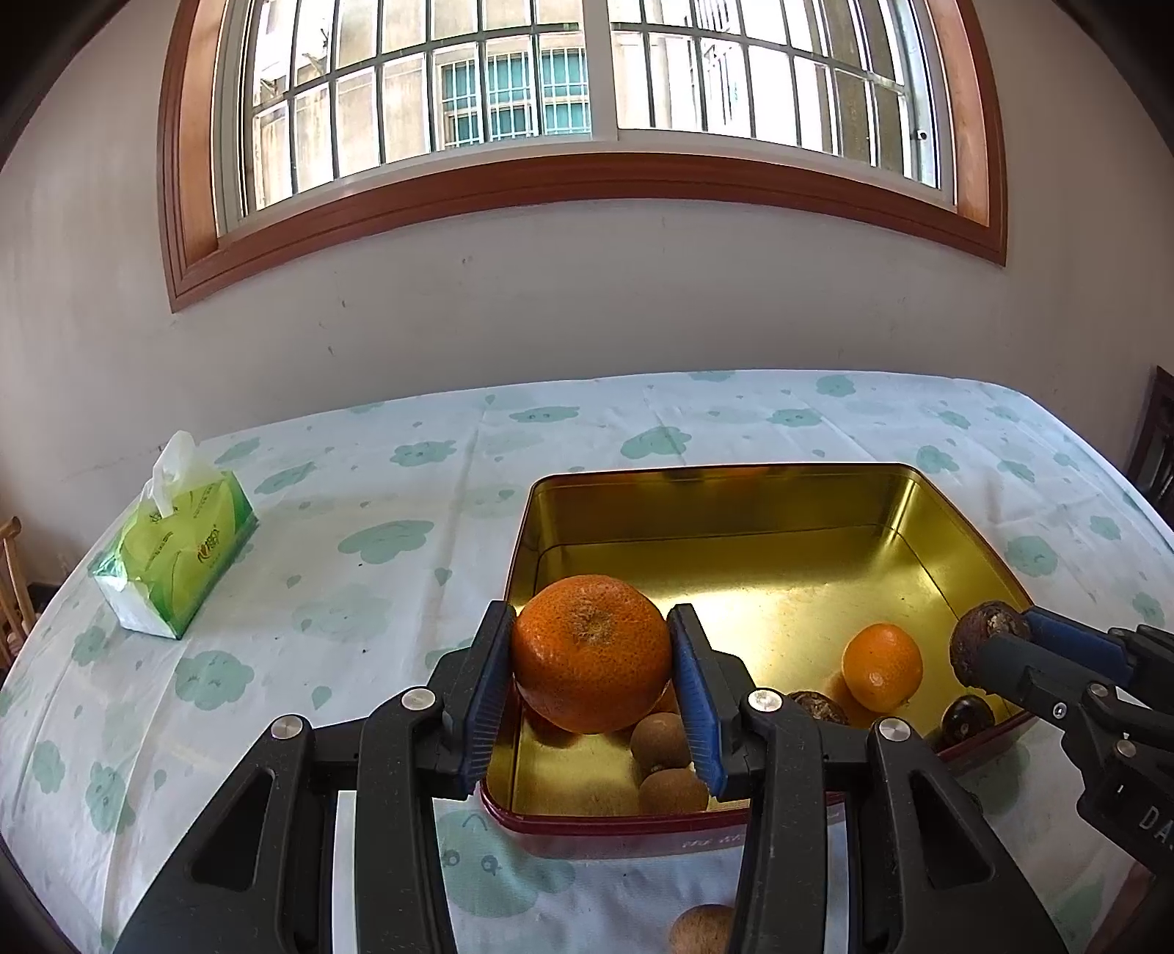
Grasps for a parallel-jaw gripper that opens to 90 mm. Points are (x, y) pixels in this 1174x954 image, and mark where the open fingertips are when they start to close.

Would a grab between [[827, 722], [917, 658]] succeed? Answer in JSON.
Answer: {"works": true}

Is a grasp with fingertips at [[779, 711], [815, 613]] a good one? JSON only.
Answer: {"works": false, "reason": "misses"}

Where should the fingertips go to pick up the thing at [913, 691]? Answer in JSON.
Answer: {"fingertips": [[823, 648], [922, 718]]}

